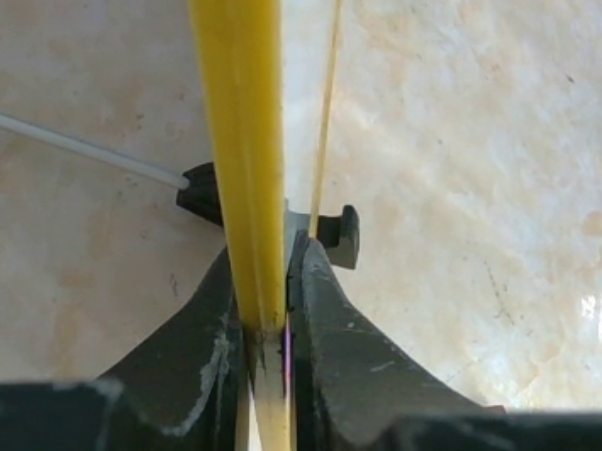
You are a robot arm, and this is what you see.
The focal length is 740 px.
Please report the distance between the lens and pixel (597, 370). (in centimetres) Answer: 38.0 centimetres.
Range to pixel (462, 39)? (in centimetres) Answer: 42.0 centimetres.
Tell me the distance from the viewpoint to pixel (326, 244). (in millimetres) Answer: 274 millimetres.
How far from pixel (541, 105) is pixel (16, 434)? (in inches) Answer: 17.7 inches.
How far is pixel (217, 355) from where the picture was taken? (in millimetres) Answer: 93 millimetres.
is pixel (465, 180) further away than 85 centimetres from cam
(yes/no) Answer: No.
